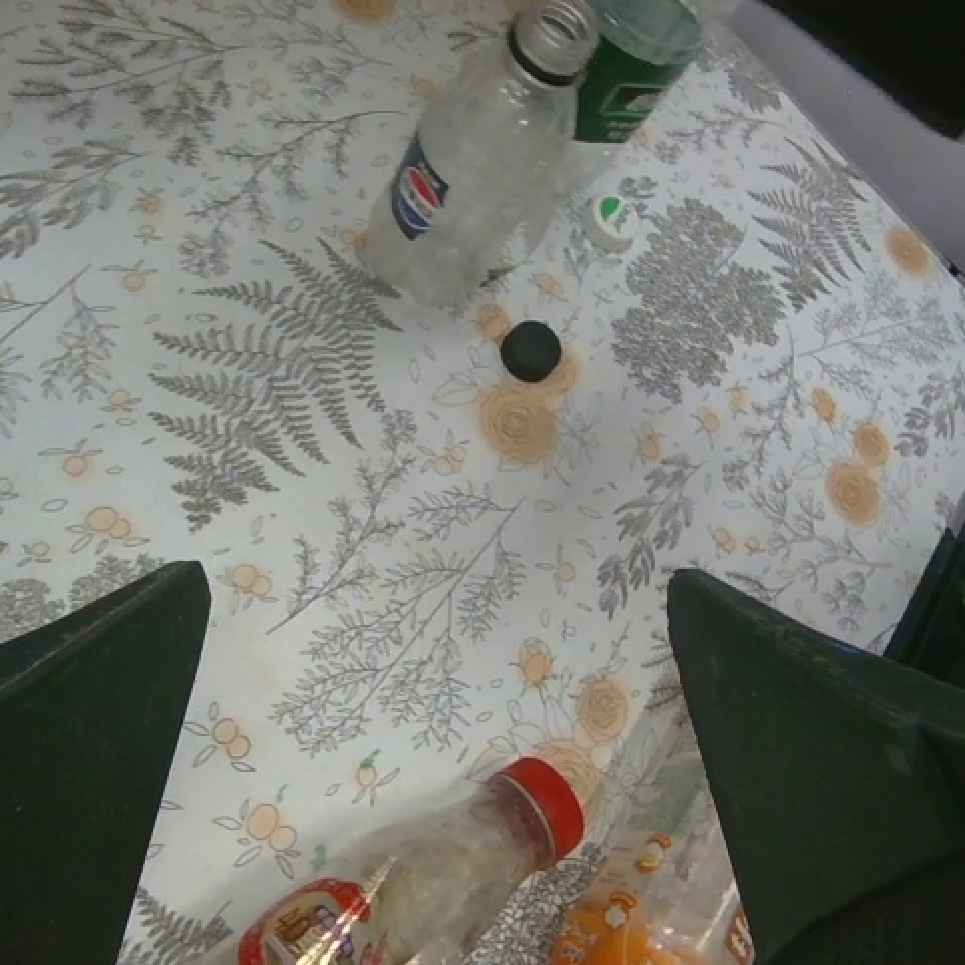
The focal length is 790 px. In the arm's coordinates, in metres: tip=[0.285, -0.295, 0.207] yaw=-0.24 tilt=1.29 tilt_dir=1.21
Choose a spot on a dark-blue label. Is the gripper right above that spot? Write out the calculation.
Dark-blue label: at (421, 189)
Where the gripper would land: (265, 701)
Gap right in the image ≈ 0.033 m
Gap up in the image ≈ 0.195 m
Image right, in the arm's axes = (cos(yaw), sin(yaw)) = (cos(-0.24), sin(-0.24)) = (0.971, -0.238)
Image up, in the arm's axes = (-sin(yaw), cos(yaw)) = (0.238, 0.971)
Move = gap right · image right + gap up · image up = 0.033 · (0.971, -0.238) + 0.195 · (0.238, 0.971) = (0.078, 0.181) m
Goal = tip + move = (0.285, -0.295) + (0.078, 0.181) = (0.363, -0.114) m
Length of the move = √(0.078² + 0.181²) = 0.197 m
Lined up (within 0.02 m)? 0.197 ≥ 0.02, so no
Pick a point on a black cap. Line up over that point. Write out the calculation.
Black cap: at (531, 346)
Where the gripper would land: (265, 701)
Gap right in the image ≈ 0.114 m
Gap up in the image ≈ 0.177 m
Image right, in the arm's axes = (cos(yaw), sin(yaw)) = (cos(-0.24), sin(-0.24)) = (0.971, -0.238)
Image up, in the arm's axes = (-sin(yaw), cos(yaw)) = (0.238, 0.971)
Move = gap right · image right + gap up · image up = 0.114 · (0.971, -0.238) + 0.177 · (0.238, 0.971) = (0.153, 0.145) m
Goal = tip + move = (0.285, -0.295) + (0.153, 0.145) = (0.438, -0.150) m
Length of the move = √(0.153² + 0.145²) = 0.211 m
Lined up before the move (within 0.02 m)? 0.211 ≥ 0.02, so no
